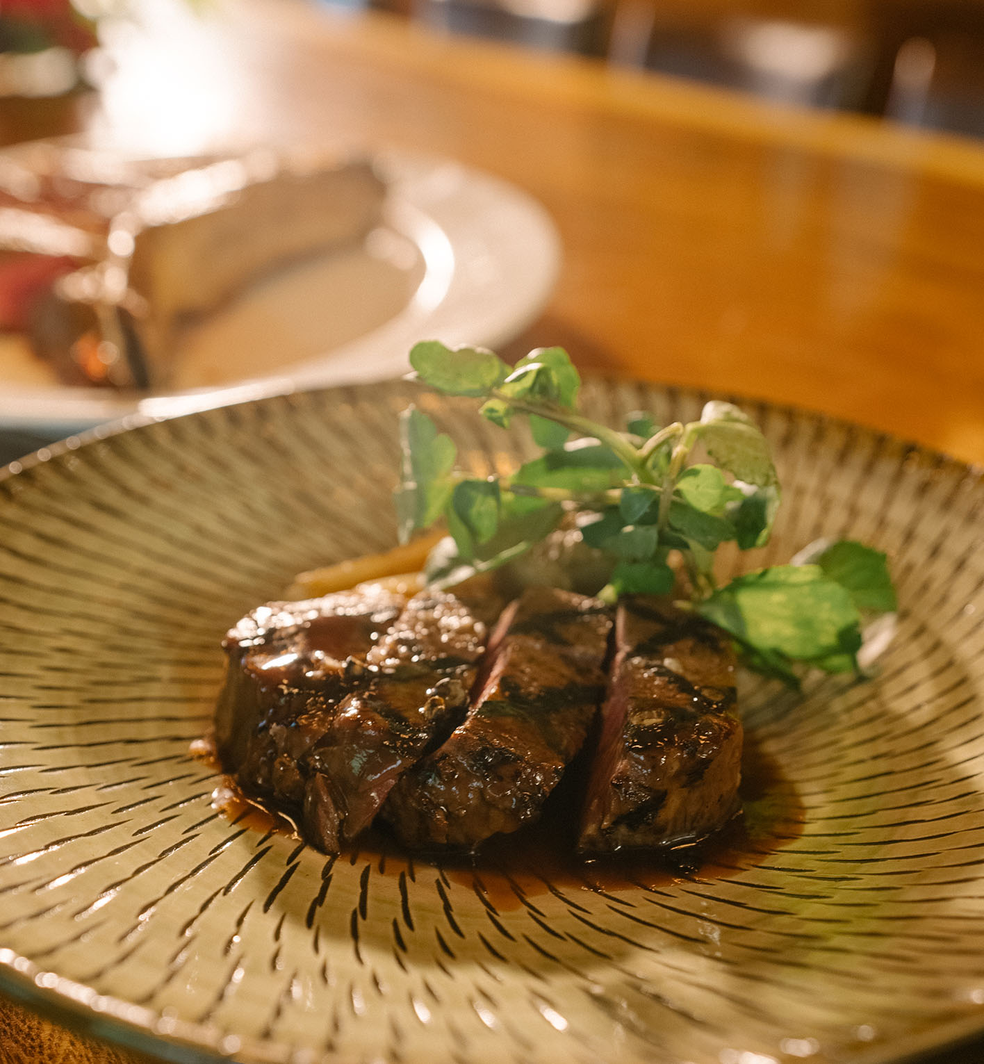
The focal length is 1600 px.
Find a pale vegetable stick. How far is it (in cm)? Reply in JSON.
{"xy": [363, 568], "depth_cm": 33.2}
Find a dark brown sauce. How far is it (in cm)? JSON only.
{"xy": [557, 835], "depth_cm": 28.0}
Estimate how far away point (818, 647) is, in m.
0.292
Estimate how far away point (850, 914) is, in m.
0.243
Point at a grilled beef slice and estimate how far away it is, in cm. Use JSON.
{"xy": [512, 725], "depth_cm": 27.5}
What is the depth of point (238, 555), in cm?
32.7
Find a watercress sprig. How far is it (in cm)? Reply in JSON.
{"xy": [634, 506], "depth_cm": 28.6}
